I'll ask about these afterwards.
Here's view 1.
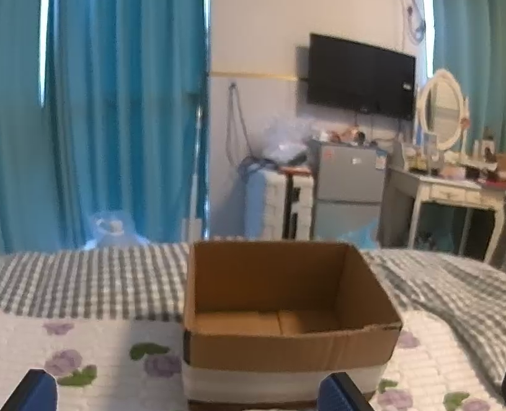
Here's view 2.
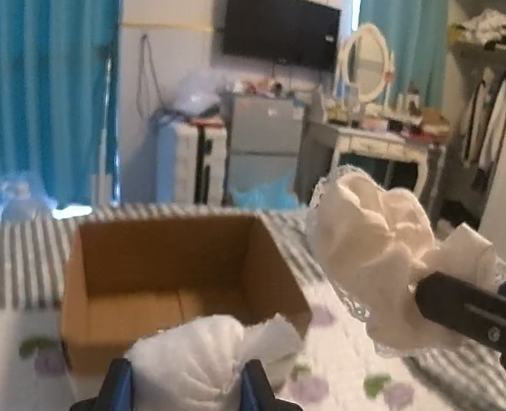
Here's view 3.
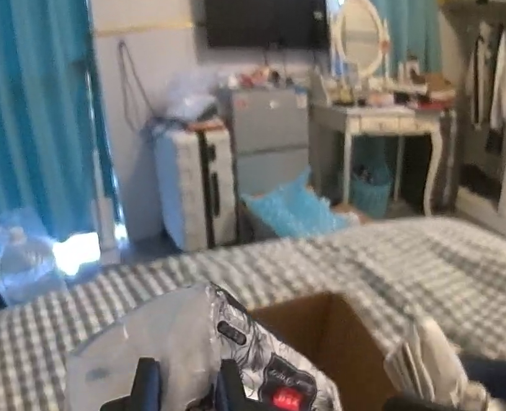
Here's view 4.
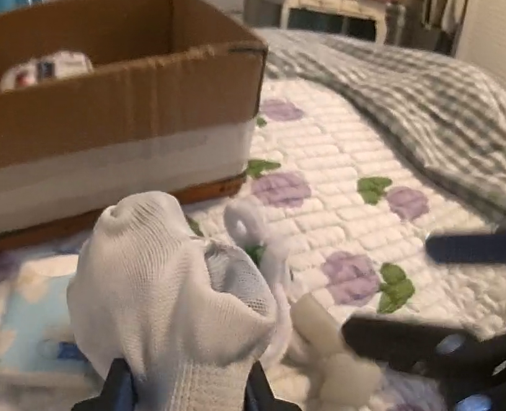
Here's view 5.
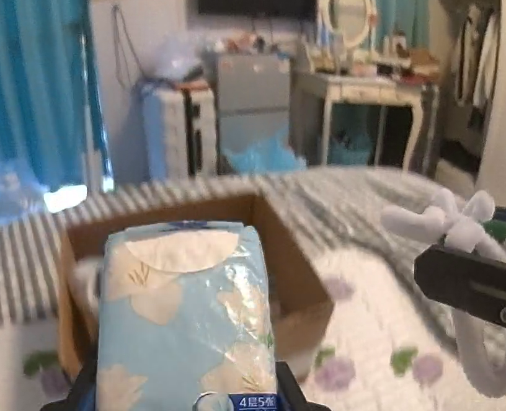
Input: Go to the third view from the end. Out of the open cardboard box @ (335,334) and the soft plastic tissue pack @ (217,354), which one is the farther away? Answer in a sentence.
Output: Ranking the open cardboard box @ (335,334) and the soft plastic tissue pack @ (217,354) by depth, the farther comes out as the open cardboard box.
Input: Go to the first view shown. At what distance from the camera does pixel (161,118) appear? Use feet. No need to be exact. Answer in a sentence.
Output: Relative to the camera, pixel (161,118) sits at a depth of 7 feet.
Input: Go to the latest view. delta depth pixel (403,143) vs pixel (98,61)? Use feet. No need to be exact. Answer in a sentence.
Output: The extra depth of pixel (403,143) over pixel (98,61) is 2 feet.
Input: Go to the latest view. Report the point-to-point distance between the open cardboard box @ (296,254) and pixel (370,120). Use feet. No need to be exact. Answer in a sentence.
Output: The segment joining the open cardboard box @ (296,254) and pixel (370,120) has a length of 8 feet.
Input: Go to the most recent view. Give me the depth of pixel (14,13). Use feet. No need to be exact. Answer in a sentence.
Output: From where the picture was taken, pixel (14,13) is about 5 feet away.
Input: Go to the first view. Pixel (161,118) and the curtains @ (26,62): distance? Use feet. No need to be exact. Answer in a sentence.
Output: Measured point to point, pixel (161,118) and the curtains @ (26,62) are 3 feet apart.
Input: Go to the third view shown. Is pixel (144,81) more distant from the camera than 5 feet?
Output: yes
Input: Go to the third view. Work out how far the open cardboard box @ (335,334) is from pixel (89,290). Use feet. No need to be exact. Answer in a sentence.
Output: Taking depth into account, the open cardboard box @ (335,334) and pixel (89,290) are 1 foot apart.
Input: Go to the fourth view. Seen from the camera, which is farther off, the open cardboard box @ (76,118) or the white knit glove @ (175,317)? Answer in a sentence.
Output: For the open cardboard box @ (76,118) versus the white knit glove @ (175,317), the deeper object is the open cardboard box.
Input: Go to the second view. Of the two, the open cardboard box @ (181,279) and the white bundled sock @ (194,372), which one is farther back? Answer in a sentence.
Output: Measured from the camera, the farther of the open cardboard box @ (181,279) and the white bundled sock @ (194,372) is the open cardboard box.
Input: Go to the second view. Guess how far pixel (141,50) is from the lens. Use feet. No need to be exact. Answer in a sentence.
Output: Looking through the camera, pixel (141,50) is about 6 feet away.
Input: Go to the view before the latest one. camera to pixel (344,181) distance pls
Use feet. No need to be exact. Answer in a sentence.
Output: The camera sees pixel (344,181) at a depth of 1 foot.
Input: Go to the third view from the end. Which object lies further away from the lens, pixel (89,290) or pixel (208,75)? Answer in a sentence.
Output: Between pixel (89,290) and pixel (208,75), the more distant from the lens is pixel (208,75).
